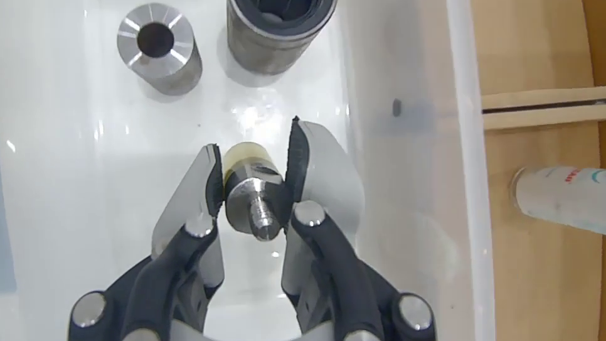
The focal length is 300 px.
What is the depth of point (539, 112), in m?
0.152
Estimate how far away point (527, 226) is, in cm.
22.2
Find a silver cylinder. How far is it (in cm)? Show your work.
Pixel: (157, 44)
Edges: (140, 76), (186, 19)
Size in pixels = √((186 − 140)² + (76 − 19)²) = 73 px
Real size ≈ 3.7 cm
Depth = focal length × real size ÷ size in pixels = 300 × 3.7 ÷ 73 = 15.2 cm
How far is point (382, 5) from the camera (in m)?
0.161
